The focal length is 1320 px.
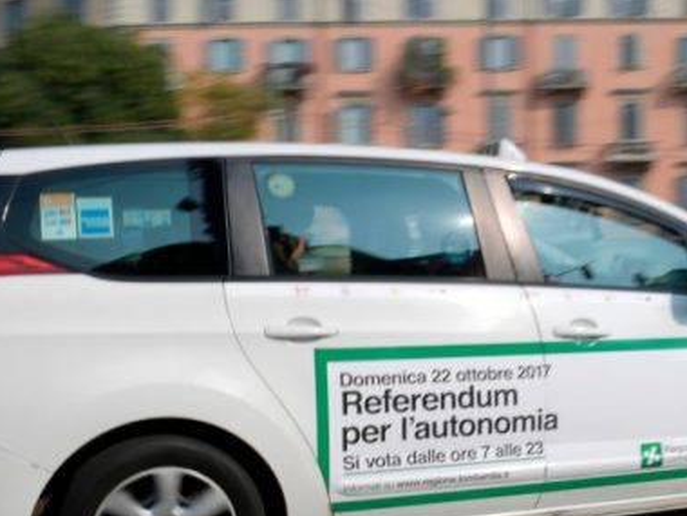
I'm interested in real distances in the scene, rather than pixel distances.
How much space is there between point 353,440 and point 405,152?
1138 mm

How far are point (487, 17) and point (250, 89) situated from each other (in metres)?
10.9

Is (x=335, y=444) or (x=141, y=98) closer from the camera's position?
(x=335, y=444)

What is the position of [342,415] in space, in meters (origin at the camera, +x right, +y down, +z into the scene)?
(0.00, 0.56, 4.72)

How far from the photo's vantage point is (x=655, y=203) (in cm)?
543

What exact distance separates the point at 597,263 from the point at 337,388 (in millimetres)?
1227

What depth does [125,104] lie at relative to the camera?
1744 inches

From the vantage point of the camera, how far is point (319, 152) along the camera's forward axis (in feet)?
16.4

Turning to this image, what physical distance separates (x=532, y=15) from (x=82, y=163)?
49.3 meters

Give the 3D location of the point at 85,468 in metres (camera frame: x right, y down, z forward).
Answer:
(-0.84, 0.69, 4.48)

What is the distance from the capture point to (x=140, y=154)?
4.82 metres

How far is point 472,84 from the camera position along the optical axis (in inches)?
2078

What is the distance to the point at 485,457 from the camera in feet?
16.1

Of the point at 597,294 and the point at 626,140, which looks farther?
the point at 626,140

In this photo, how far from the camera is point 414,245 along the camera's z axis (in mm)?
4961

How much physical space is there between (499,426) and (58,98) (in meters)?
41.0

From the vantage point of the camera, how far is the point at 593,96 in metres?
52.2

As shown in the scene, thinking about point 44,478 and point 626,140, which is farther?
point 626,140

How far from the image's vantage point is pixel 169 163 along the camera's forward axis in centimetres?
482

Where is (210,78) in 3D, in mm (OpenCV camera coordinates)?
(-4854, -6588, 48970)

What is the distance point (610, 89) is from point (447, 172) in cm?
4861

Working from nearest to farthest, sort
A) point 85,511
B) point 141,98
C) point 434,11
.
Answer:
point 85,511, point 141,98, point 434,11

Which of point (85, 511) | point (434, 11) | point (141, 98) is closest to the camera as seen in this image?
point (85, 511)
